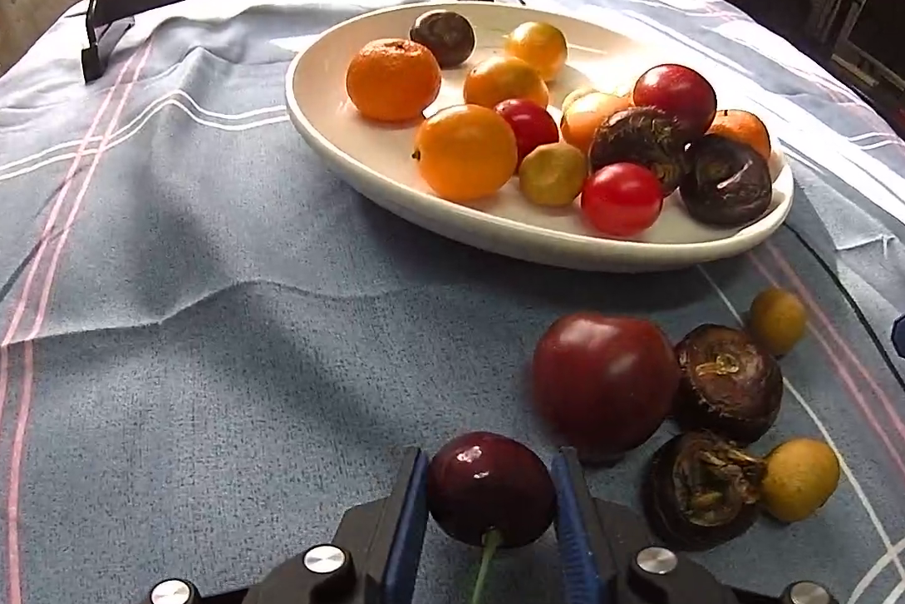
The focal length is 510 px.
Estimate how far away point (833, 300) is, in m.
0.21
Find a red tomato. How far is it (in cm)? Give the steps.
Position in the image: (620, 199)
Opposite edges: (602, 168), (643, 230)
Size in pixels = sqrt((643 - 602)^2 + (230 - 168)^2) = 74 px
Physical size ≈ 2.8 cm
Distance = focal length * physical size / size in pixels = 510 * 2.8 / 74 = 19.3 cm
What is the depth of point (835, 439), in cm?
15.9
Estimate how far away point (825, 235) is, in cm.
24.5
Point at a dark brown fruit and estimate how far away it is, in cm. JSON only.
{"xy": [731, 387], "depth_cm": 14.3}
